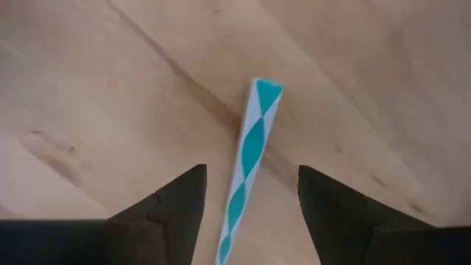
[request] depth from camera for the teal-and-white patterned handle seen at x=250, y=150
A rough figure will do.
[reply] 12 centimetres.
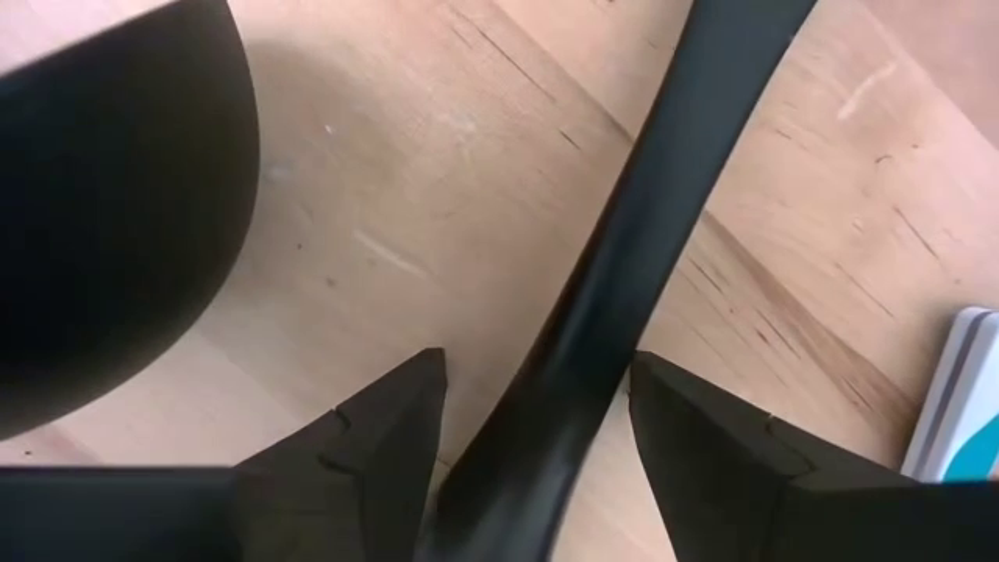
[request] depth from camera for the black ladle handle seen at x=626, y=297
A rough figure will do.
[reply] 10 centimetres.
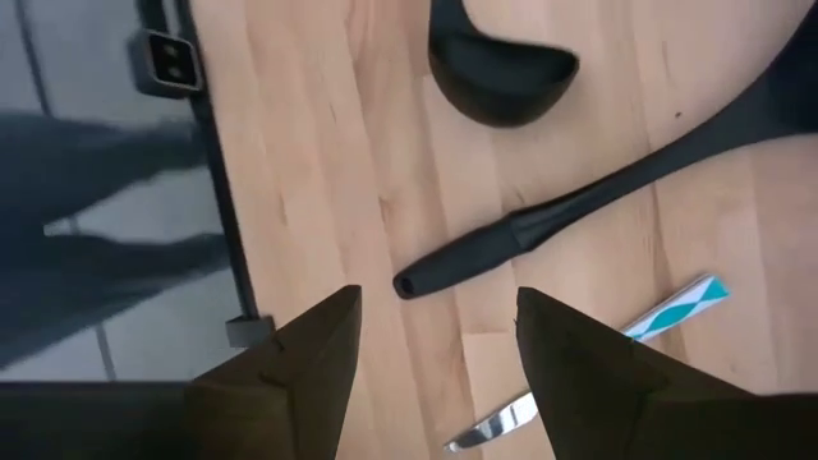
[request] depth from camera for the knife seen at x=675, y=309
A rough figure will do.
[reply] 24 centimetres.
